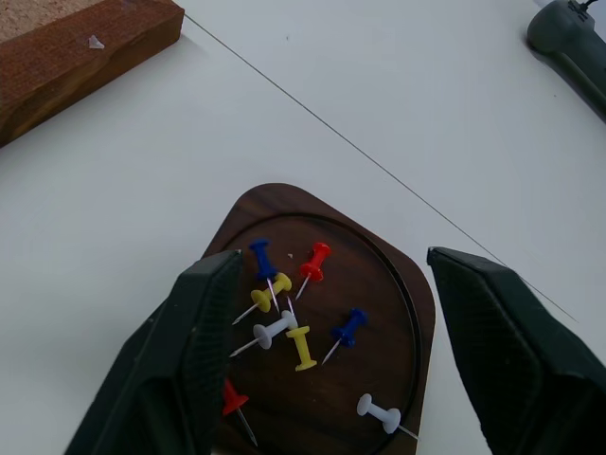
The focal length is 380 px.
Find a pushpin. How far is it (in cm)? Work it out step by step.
Location: (344, 336)
Opposite edges: (325, 355), (366, 313)
Size in the image = √((366 - 325)² + (355 - 313)²) = 59 px
Actual size ≈ 2.7 cm
Depth = focal length · actual size / size in the image = 380 · 2.7 / 59 = 17.4 cm
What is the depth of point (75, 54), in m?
0.142
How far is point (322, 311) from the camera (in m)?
0.166
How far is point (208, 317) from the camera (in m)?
0.070
